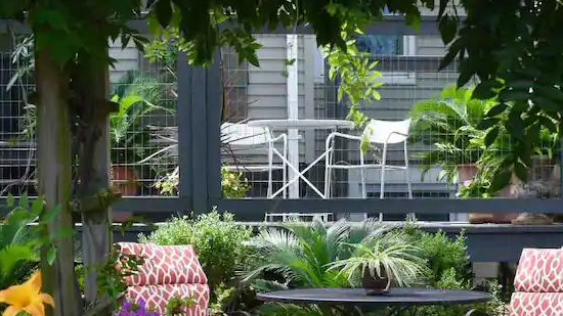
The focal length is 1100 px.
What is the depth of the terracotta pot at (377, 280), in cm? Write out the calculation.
Edges: (361, 281), (390, 281)
Real size ≈ 17.0 cm
Size in pixels = 390 - 361 = 29 px
Distance = focal length * real size / size in pixels = 1100 * 17.0 / 29 = 644.8 cm
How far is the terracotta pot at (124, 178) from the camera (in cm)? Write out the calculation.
Edges: (124, 165), (124, 196)
Real size ≈ 24.2 cm
Size in pixels = 196 - 165 = 31 px
Distance = focal length * real size / size in pixels = 1100 * 24.2 / 31 = 858.7 cm
